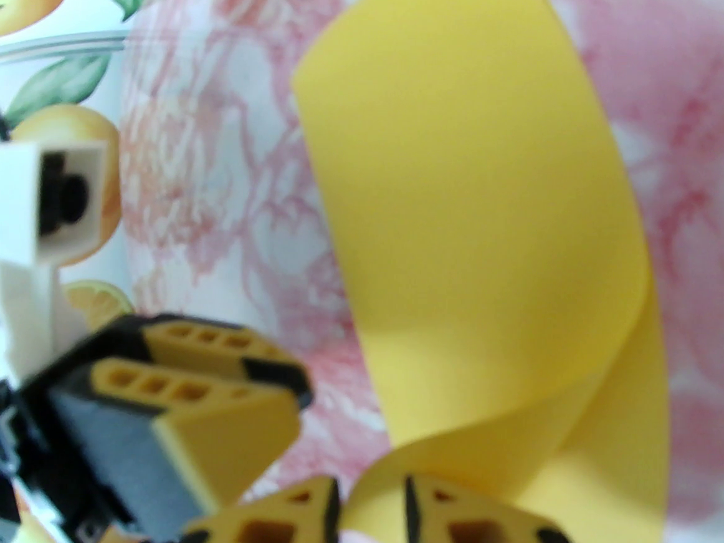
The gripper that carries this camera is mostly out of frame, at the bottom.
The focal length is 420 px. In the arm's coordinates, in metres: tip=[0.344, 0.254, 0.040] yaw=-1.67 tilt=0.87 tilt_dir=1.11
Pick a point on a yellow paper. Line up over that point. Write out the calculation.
Yellow paper: at (476, 190)
Going straight down, the gripper lands at: (459, 455)
Offset right in the image ≈ -0.004 m
Offset up in the image ≈ 0.071 m
Image right, in the arm's axes = (cos(yaw), sin(yaw)) = (cos(-1.67), sin(-1.67)) = (-0.099, -0.995)
Image up, in the arm's axes = (-sin(yaw), cos(yaw)) = (0.995, -0.099)
Move = offset right * image right + offset up * image up = -0.004 * (-0.099, -0.995) + 0.071 * (0.995, -0.099) = (0.071, -0.003) m
New position = tip + move = (0.344, 0.254) + (0.071, -0.003) = (0.415, 0.251) m
Length of the move = sqrt(0.071^2 + (-0.003)^2) = 0.071 m
Lined up before moving (within 0.02 m)? 0.071 >= 0.02, so no
